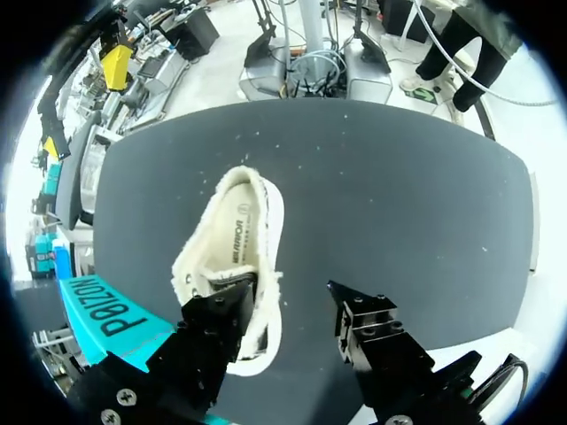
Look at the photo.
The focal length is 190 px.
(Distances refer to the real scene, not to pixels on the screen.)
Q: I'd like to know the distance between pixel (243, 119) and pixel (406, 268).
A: That's roughly 12.1 inches.
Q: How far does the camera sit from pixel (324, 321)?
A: About 8.3 inches.
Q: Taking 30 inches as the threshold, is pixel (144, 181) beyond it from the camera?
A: No.
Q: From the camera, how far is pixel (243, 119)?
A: 9.8 inches from the camera.
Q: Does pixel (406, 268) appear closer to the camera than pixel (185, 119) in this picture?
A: Yes.
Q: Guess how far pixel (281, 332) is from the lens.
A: 8.6 inches, roughly.
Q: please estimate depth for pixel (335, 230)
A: Close to 8.5 inches.
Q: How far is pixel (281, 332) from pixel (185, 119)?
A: Somewhere around 15.3 inches.
